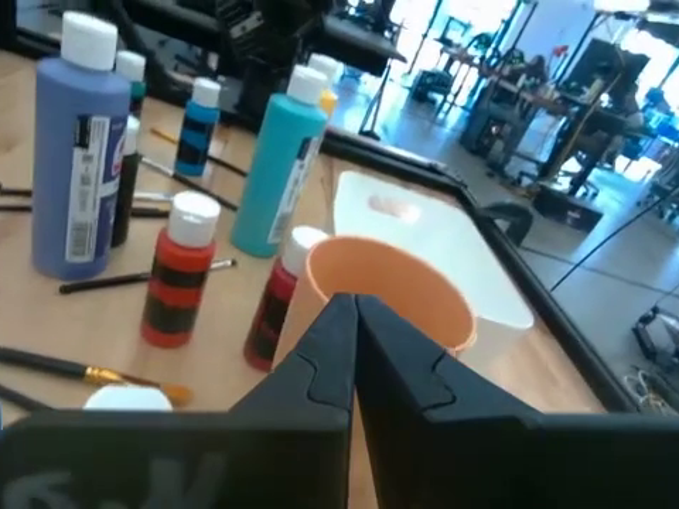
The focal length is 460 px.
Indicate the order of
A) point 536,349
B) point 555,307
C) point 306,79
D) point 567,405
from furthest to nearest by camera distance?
point 555,307, point 536,349, point 567,405, point 306,79

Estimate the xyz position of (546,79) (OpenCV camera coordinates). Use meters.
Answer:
(2.024, -1.712, 4.589)

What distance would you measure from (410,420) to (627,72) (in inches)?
187.12

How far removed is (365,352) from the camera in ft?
0.279

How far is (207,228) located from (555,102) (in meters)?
4.740

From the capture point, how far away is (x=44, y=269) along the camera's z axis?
0.297 metres

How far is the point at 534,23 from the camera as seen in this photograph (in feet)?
15.346

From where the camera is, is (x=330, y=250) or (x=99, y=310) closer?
(x=330, y=250)

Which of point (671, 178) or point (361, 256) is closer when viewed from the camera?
point (361, 256)

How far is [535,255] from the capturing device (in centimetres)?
330.1

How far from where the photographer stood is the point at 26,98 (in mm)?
512

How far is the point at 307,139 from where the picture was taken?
1.198 ft

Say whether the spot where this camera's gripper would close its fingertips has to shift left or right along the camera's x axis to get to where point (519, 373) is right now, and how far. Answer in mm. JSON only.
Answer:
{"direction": "right", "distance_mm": 157}

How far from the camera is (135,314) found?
303 millimetres

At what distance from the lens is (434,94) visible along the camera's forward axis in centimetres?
519.2

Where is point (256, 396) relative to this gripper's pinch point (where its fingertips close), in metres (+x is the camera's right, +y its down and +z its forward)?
(-0.016, 0.000, -0.049)

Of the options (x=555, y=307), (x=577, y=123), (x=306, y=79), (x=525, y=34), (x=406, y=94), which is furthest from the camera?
(x=406, y=94)

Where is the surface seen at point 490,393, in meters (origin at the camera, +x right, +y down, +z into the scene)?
(0.020, 0.019, 0.062)

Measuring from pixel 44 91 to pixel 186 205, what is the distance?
0.099 metres

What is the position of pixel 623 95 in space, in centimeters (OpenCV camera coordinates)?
(237.1, -133.4, 394.8)

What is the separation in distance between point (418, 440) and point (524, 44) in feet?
18.000

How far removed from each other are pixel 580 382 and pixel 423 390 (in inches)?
17.82

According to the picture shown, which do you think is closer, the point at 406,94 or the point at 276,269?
the point at 276,269

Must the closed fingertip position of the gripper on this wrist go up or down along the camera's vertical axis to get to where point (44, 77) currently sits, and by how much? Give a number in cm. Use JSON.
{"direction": "up", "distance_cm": 11.5}

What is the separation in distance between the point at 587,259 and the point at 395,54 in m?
3.117

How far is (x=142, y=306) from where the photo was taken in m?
0.311

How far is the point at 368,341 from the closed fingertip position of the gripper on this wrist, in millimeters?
27
